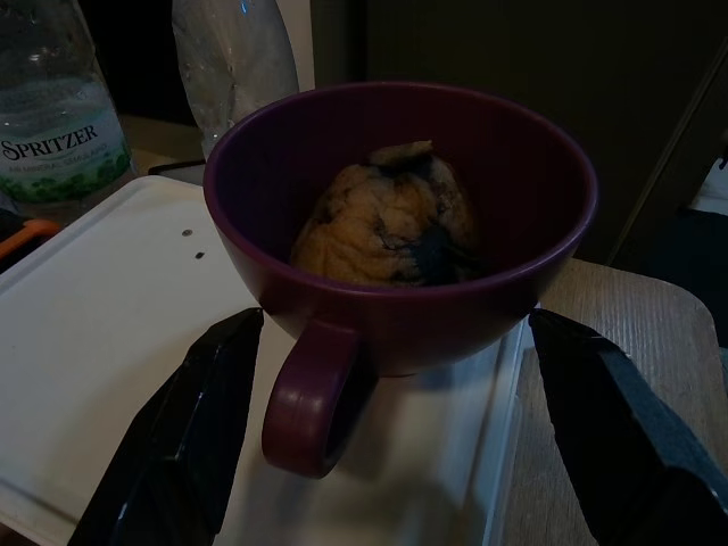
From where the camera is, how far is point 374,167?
162mm

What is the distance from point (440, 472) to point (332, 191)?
10.2cm

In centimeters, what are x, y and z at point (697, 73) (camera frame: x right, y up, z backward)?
(46.3, 27.8, -64.4)

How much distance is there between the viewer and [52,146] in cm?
28.2

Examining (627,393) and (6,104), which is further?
(6,104)

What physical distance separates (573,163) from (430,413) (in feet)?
0.326

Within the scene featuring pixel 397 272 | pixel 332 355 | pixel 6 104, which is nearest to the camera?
pixel 332 355

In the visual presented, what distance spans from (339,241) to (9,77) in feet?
0.778

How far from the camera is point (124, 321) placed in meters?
0.197

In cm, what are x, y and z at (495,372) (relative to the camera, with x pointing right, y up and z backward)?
(5.0, -4.0, -18.2)

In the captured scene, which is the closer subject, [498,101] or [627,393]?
[627,393]

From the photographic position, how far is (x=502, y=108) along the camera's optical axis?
150 millimetres

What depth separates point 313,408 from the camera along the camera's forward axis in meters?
0.088

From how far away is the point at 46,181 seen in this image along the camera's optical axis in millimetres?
291

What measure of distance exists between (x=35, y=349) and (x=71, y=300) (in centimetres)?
2.7

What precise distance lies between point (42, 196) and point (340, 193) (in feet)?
0.803

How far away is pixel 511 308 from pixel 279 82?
21.2 cm

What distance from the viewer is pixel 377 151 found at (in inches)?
6.50

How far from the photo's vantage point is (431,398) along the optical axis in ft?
0.569

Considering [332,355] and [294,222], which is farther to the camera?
[294,222]

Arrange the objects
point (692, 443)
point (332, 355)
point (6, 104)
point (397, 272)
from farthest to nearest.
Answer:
point (6, 104)
point (397, 272)
point (332, 355)
point (692, 443)

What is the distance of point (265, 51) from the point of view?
0.813 ft

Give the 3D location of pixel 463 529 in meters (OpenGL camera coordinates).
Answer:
(0.029, -0.078, -0.139)
